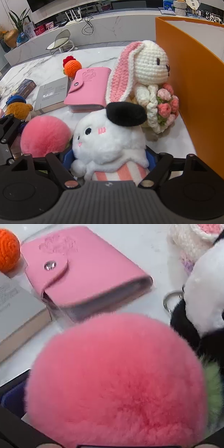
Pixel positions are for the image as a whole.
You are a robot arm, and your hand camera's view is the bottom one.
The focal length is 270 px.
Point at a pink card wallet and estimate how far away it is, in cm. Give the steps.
Pixel: (76, 269)
Opposite edges: (33, 290), (124, 255)
Apparent span = √((124 - 33)² + (290 - 255)²) = 97 px
True span ≈ 7.9 cm
Distance = focal length × true span / apparent span = 270 × 7.9 / 97 = 22.0 cm
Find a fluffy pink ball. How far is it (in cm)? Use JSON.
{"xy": [120, 377], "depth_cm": 9.2}
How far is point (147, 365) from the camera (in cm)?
9.5
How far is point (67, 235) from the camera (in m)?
0.24
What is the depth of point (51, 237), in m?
0.24
